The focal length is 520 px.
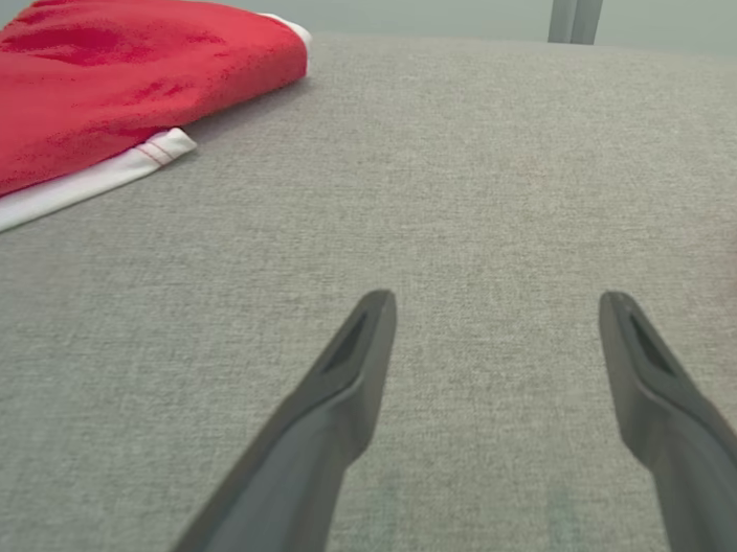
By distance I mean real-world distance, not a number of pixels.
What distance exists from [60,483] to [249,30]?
0.204 meters

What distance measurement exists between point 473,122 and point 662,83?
13.5 cm

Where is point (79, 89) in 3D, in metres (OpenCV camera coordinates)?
(-0.119, -0.078, 0.240)

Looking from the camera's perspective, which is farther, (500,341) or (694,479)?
(500,341)

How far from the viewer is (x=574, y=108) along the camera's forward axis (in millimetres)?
267

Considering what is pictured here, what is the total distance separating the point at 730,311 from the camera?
0.160m

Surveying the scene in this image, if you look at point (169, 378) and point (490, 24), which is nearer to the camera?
point (169, 378)

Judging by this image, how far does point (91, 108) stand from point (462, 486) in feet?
0.686

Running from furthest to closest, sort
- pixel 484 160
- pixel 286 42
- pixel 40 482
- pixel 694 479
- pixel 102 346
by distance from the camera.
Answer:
pixel 286 42 → pixel 484 160 → pixel 102 346 → pixel 40 482 → pixel 694 479

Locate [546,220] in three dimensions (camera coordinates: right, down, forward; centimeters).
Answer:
(7.2, -2.3, 20.0)

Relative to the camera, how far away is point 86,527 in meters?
0.140

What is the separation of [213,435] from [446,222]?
0.363ft

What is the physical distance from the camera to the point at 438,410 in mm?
149

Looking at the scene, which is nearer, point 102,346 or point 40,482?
point 40,482

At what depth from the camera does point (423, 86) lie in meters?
0.291

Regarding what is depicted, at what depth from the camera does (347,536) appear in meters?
0.131

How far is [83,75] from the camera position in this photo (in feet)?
0.807

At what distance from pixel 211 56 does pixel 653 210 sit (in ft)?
0.676

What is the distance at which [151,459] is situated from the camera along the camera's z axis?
0.493 ft

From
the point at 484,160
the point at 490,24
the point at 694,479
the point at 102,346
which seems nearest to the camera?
the point at 694,479

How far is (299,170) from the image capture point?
0.234 meters

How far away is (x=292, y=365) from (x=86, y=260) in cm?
9.1

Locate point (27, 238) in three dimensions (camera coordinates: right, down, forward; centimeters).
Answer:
(-12.3, -1.4, 21.5)
